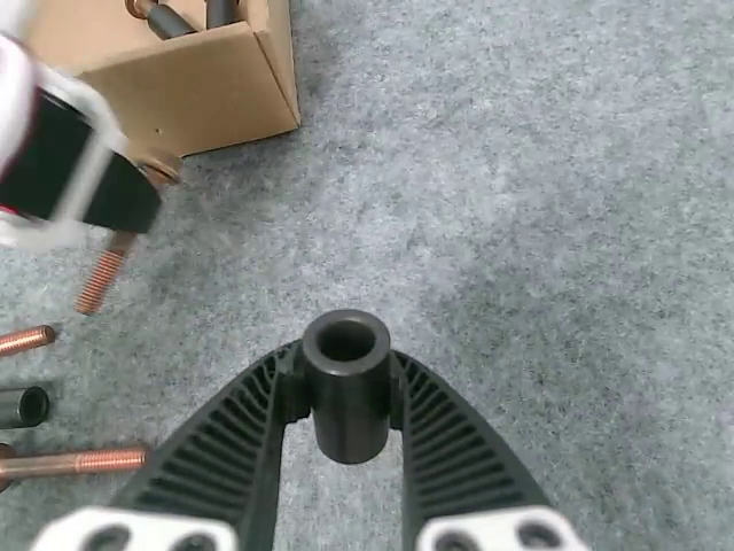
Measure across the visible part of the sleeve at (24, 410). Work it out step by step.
Physical size ≈ 1.7 cm
Opposite edges: (22, 388), (26, 428)
Apparent size = √((26 − 22)² + (428 − 388)²) = 40 px
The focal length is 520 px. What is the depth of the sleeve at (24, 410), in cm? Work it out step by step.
Distance from the camera = focal length × physical size ÷ apparent size = 520 × 1.7 ÷ 40 = 22.1 cm
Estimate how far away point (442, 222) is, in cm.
24.5
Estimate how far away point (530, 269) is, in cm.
23.0
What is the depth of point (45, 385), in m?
0.243
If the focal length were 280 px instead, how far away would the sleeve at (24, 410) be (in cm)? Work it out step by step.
Distance from the camera = focal length × physical size ÷ apparent size = 280 × 1.7 ÷ 40 = 11.9 cm
